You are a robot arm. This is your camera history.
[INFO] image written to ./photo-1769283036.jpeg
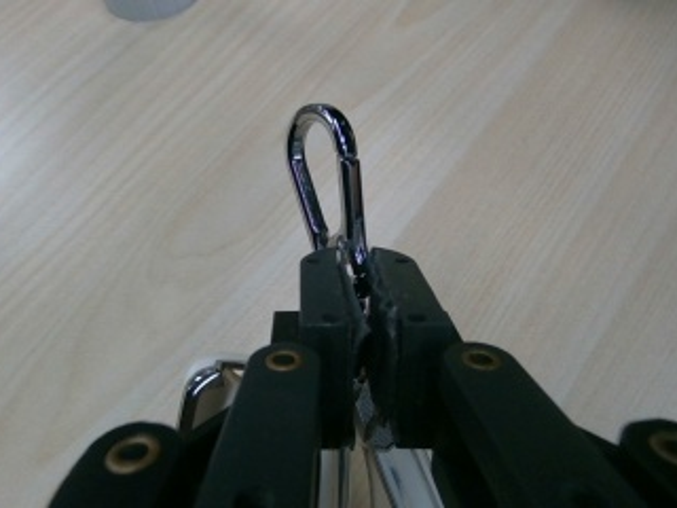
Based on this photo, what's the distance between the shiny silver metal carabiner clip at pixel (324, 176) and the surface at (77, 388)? Approx. 12.9 cm.
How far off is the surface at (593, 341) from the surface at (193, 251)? Approx. 15.5 cm.
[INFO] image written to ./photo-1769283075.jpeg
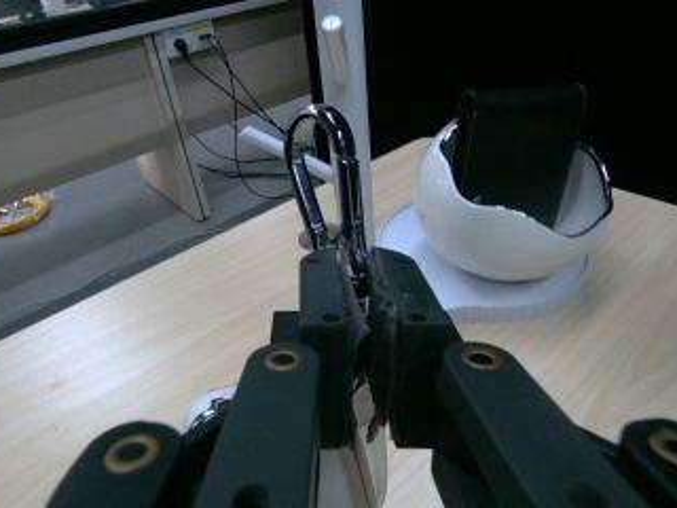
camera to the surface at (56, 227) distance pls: Approx. 180.1 cm.
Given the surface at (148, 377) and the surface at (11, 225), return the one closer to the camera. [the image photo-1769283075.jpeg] The surface at (148, 377).
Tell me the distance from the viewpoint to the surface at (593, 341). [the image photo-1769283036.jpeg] Approx. 16.8 cm.
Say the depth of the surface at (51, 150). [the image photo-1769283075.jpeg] Approx. 126.2 cm.
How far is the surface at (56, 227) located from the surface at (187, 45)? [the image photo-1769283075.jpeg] Approx. 97.5 cm.
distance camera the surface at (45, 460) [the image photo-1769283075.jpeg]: Approx. 27.0 cm.
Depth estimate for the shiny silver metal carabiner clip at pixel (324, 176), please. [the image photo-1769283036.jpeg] Approx. 20.0 cm.
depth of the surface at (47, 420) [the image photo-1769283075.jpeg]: Approx. 29.4 cm.
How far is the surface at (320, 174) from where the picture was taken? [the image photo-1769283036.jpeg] Approx. 20.0 cm.
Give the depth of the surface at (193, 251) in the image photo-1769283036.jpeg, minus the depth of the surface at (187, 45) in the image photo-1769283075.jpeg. -117.4 cm.
